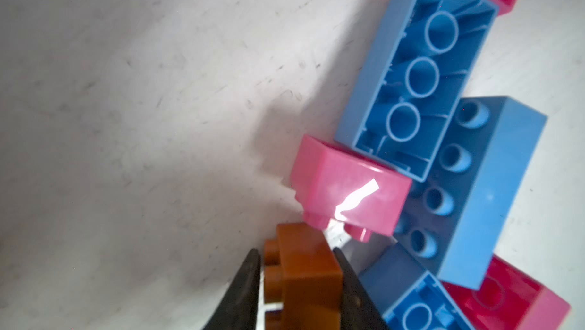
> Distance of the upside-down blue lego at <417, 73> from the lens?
80 mm
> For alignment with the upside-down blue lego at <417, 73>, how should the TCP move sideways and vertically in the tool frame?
46 mm to the right, 71 mm up
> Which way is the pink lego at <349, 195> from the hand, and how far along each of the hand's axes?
17 mm to the right, 43 mm up, 11 mm back
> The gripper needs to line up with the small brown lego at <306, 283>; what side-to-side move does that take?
4 mm to the right
